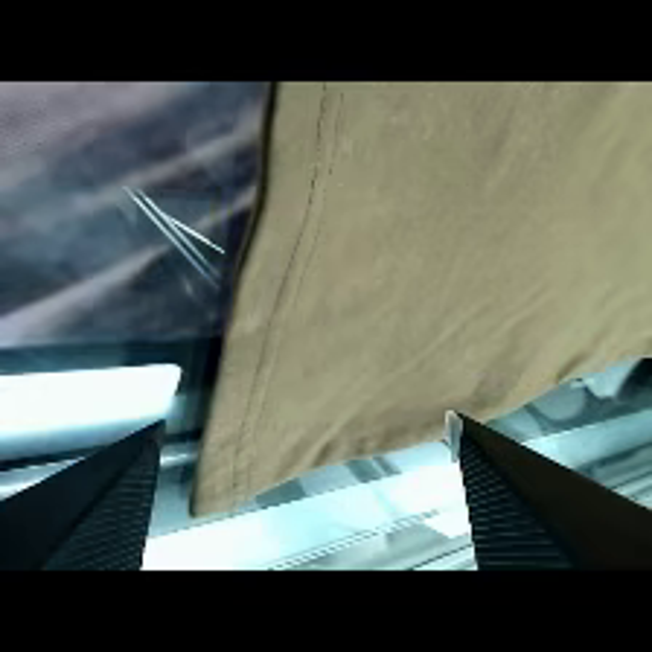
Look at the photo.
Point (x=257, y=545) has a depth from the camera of 0.294 m.
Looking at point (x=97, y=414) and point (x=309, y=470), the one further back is point (x=309, y=470).
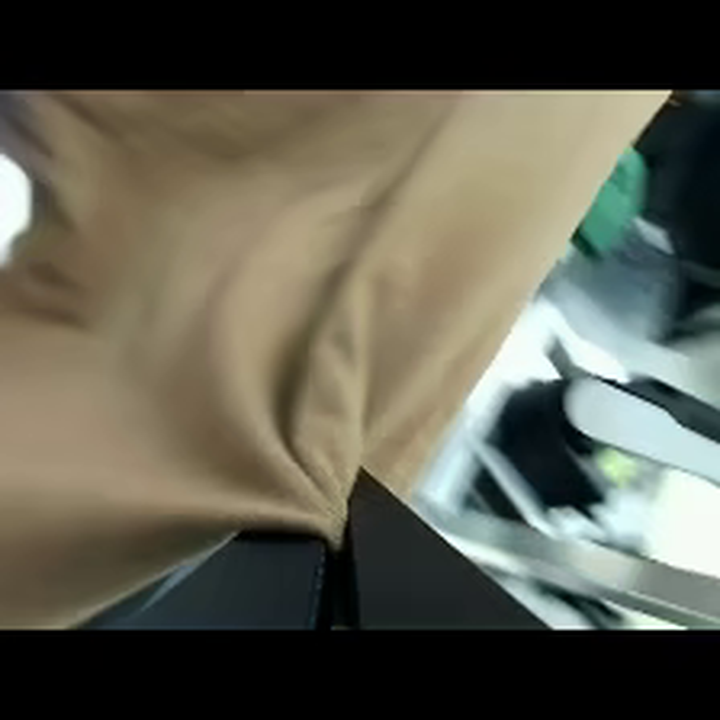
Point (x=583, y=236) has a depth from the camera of 0.913 m.
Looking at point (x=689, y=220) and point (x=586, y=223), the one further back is point (x=689, y=220).
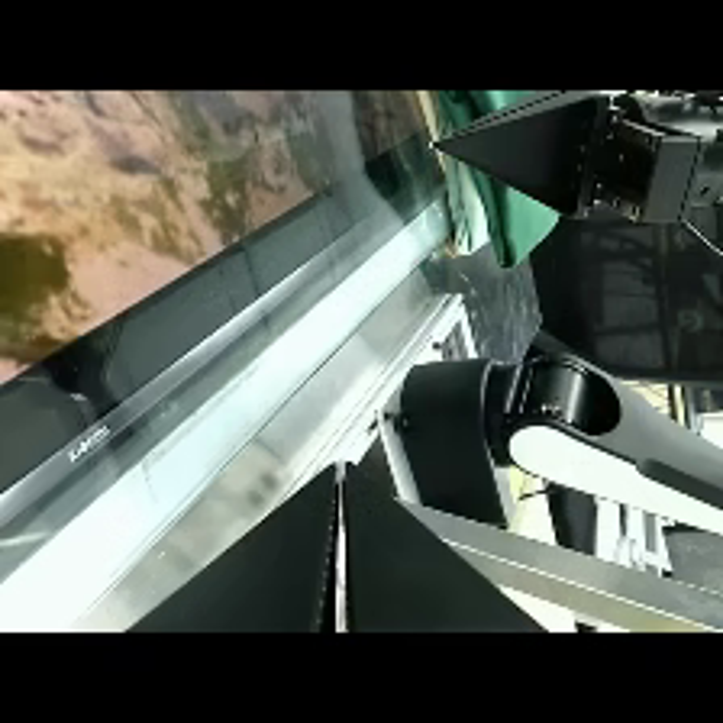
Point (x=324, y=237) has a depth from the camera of 0.607 m.
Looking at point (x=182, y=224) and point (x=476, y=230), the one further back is point (x=476, y=230).
